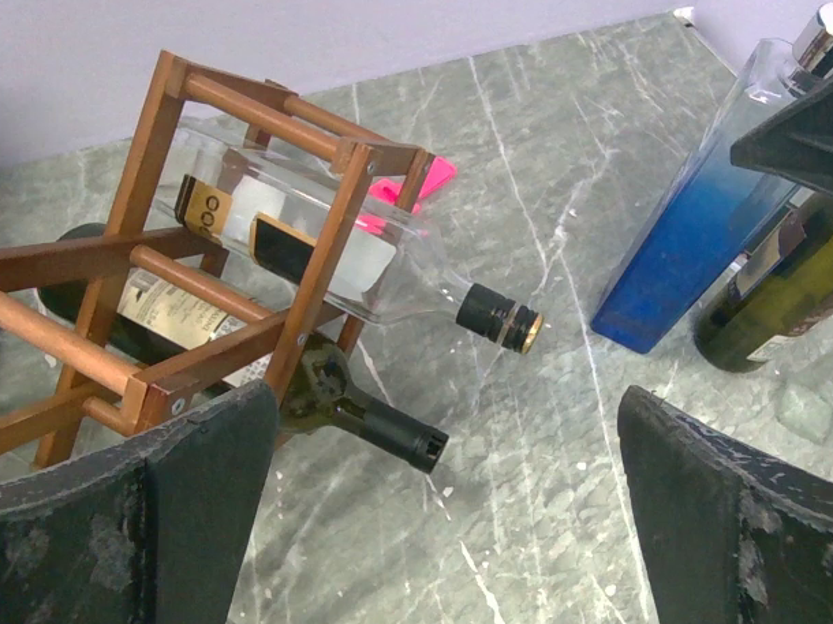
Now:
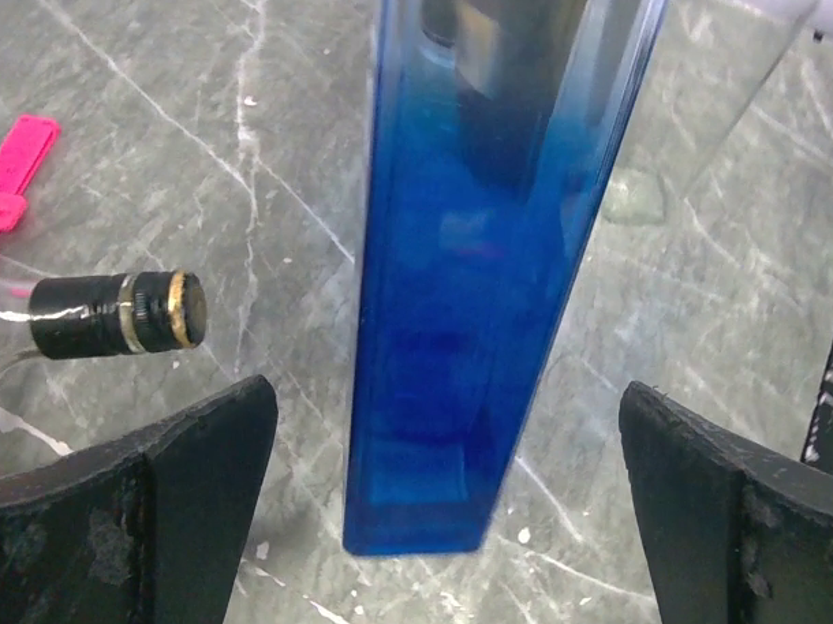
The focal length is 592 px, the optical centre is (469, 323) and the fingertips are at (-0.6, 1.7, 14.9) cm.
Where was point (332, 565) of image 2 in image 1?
[483, 527]
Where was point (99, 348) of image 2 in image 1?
[482, 331]
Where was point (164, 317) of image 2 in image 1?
[524, 334]
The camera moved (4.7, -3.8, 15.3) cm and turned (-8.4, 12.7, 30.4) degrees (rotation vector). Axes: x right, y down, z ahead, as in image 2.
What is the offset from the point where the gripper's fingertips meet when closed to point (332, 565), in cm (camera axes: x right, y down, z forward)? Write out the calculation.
Same point in image 1: (483, 527)
Lens distortion: small
Corrected for the turn = (483, 527) rotated by (8.4, -12.7, -30.4) degrees = (435, 438)
Shift in y = 438 - 565 = -127 px
Pixels from centre = 438 - 323 = 115 px
Depth = (focal length * move down - pixels from centre * move ahead) / shift = (592 * (-3.8) - 115 * 15.3) / (-127) = (-2249.6 - 1759.5) / (-127) = -4009.1 / (-127) = 31.6 cm
Right of the camera ~ -7.4 cm
Down from the camera ~ 13.1 cm
From the fingertips = (right, down, depth) - fingertips = (-7.4, 13.1, 31.6) - (-0.6, 1.7, 14.9) = (-6.8, 11.4, 16.7) cm
Between the fingers? no
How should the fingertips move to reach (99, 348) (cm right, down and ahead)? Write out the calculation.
Same point in image 1: (482, 331)
Lens distortion: small
Corrected for the turn = (482, 331) rotated by (8.4, -12.7, -30.4) degrees = (334, 274)
Shift in x = 334 - 99 = 235 px
Pixels from centre = 334 - 469 = -135 px
Depth = (focal length * move right - pixels from centre * move ahead) / shift = (592 * 4.7 - (-135) * 15.3) / 235 = (2782.4 - (-2065.5)) / 235 = 4847.9 / 235 = 20.6 cm
Right of the camera ~ -13.1 cm
Down from the camera ~ 0.9 cm
From the fingertips = (right, down, depth) - fingertips = (-13.1, 0.9, 20.6) - (-0.6, 1.7, 14.9) = (-12.5, -0.8, 5.7) cm
Between the fingers? no
